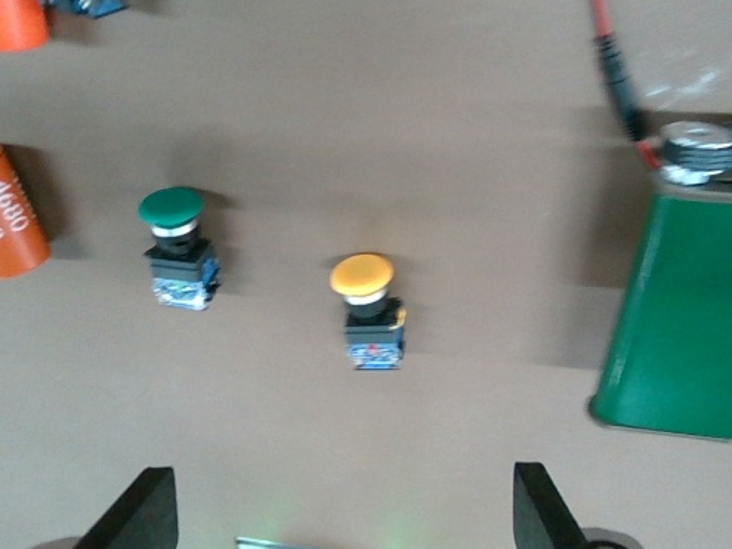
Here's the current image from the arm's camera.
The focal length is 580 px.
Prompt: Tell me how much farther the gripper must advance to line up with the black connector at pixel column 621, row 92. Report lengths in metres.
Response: Roughly 0.147 m ahead of the tips.

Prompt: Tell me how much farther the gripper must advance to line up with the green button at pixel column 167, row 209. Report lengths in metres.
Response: Roughly 0.197 m ahead of the tips.

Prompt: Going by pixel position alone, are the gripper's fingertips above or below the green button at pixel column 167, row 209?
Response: In the image, the gripper's fingertips are below the green button at pixel column 167, row 209.

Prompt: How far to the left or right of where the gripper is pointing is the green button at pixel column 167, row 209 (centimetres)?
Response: Looks like 12.4 cm left.

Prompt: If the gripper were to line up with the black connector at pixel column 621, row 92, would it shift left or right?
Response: Right, I think.

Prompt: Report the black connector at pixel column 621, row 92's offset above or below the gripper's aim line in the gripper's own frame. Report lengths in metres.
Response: You'd move 0.138 m up.

